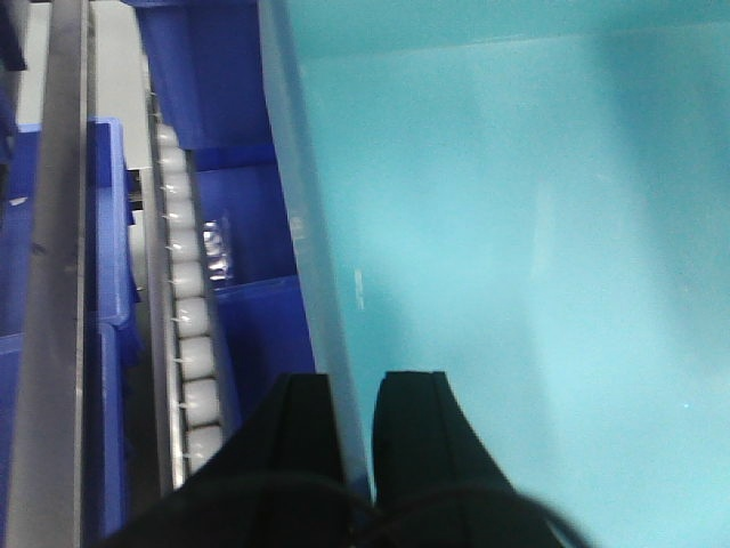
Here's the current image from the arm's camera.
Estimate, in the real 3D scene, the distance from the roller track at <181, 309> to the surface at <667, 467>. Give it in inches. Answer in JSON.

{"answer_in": 13.9}

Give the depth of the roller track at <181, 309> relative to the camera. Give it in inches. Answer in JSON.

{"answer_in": 17.9}

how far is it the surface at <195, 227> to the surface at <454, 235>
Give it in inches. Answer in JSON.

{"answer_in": 13.6}

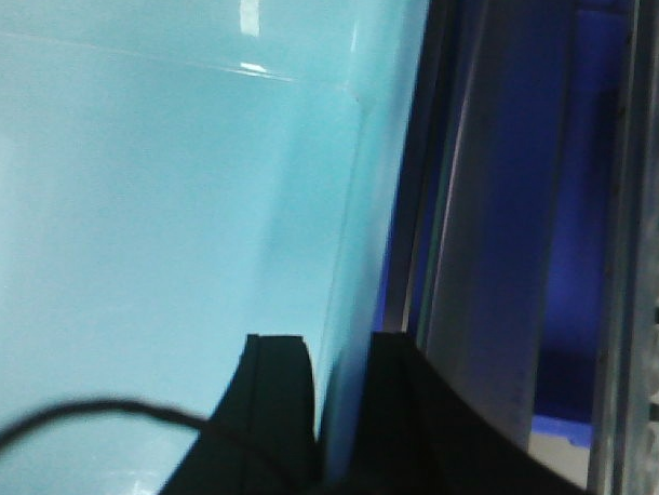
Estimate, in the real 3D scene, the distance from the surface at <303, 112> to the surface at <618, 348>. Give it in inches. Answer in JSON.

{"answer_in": 6.7}

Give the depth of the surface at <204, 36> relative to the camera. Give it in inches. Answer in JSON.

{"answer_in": 7.6}

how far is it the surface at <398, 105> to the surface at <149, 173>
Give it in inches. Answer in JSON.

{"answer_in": 4.2}

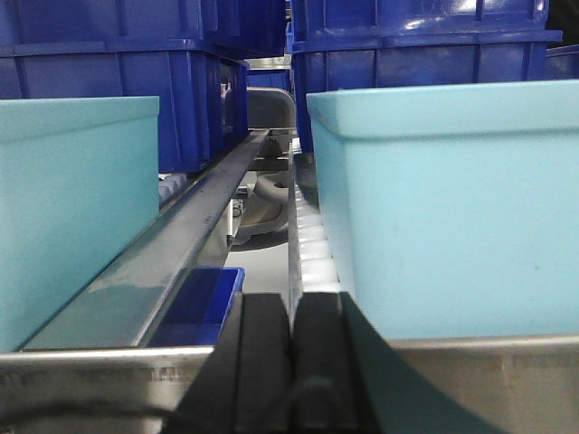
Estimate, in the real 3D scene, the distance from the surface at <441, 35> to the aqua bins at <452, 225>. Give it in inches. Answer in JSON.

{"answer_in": 19.4}

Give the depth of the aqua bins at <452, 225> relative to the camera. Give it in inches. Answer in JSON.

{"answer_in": 8.2}

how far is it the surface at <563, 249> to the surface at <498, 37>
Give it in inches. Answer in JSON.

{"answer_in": 20.0}

